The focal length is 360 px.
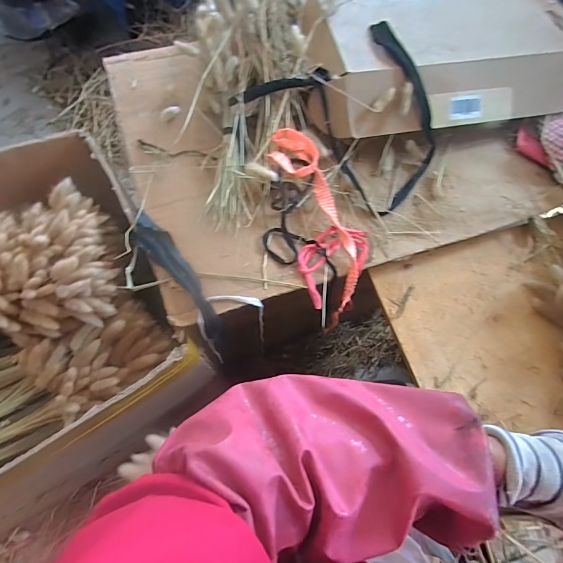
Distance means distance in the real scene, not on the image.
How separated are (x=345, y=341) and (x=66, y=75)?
1.30 m

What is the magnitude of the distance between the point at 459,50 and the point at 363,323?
25.00 inches

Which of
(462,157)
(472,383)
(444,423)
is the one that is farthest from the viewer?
(462,157)

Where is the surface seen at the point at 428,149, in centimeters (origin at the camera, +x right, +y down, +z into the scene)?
(21.2, -19.0, 51.6)

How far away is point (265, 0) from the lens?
1.597 feet

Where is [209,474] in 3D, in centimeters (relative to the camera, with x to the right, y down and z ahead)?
(-4.2, 11.4, 21.2)

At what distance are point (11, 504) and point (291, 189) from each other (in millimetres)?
653

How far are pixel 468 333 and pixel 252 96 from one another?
1.388 ft

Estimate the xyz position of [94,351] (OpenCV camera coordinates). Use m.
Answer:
(-0.241, 0.090, 0.464)

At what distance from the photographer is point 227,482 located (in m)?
0.21

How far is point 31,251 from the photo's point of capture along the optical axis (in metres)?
0.46

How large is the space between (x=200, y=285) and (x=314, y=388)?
205 millimetres

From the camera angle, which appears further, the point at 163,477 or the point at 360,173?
the point at 360,173

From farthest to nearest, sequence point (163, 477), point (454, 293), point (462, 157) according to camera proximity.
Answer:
point (462, 157) → point (454, 293) → point (163, 477)

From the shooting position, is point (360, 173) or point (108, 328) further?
point (360, 173)

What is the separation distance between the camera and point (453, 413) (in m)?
0.24

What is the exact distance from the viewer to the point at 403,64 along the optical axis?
0.48 m

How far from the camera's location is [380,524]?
225 millimetres

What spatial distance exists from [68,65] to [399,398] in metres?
1.53

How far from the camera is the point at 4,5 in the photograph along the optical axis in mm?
942

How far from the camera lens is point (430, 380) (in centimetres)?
43.6

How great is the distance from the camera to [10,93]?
124.1 cm

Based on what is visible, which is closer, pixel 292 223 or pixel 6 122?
pixel 292 223
